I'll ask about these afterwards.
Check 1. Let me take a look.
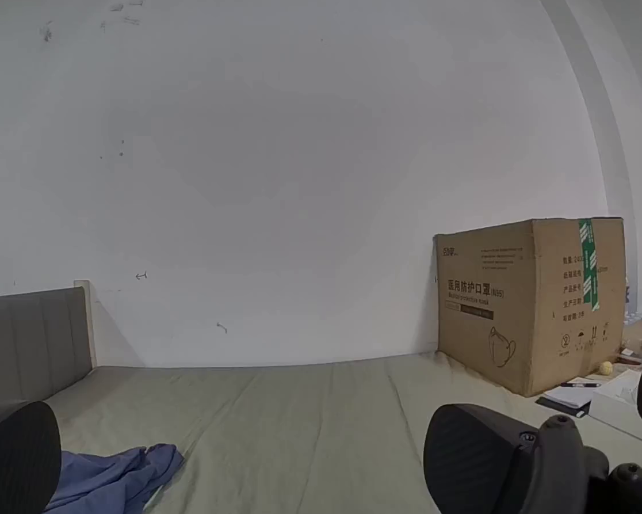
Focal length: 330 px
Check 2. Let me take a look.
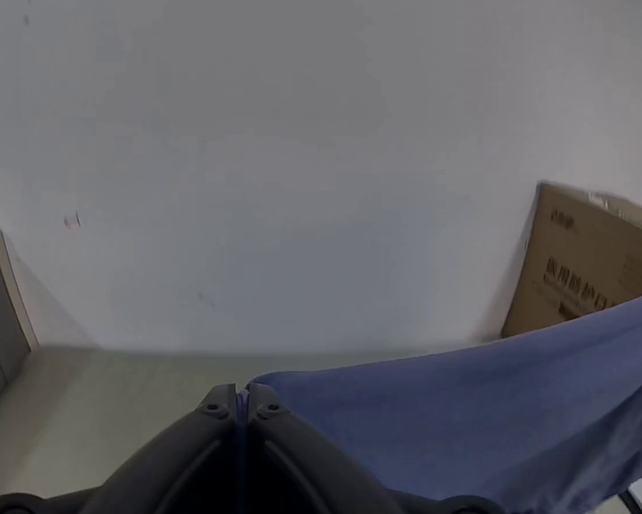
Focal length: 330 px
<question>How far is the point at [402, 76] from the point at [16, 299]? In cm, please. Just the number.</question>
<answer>118.5</answer>
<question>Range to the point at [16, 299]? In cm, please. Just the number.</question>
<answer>65.0</answer>
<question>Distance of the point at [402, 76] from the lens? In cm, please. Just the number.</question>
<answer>65.2</answer>
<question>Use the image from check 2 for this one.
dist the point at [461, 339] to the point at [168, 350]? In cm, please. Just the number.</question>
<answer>87.9</answer>
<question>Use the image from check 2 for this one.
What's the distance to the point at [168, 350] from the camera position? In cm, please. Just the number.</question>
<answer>81.6</answer>
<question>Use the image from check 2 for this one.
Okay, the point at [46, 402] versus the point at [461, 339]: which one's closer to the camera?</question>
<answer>point at [46, 402]</answer>
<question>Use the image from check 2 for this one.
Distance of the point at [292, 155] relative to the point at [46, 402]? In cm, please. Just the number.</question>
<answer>83.6</answer>
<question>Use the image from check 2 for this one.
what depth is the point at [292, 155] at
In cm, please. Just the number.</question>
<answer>68.1</answer>
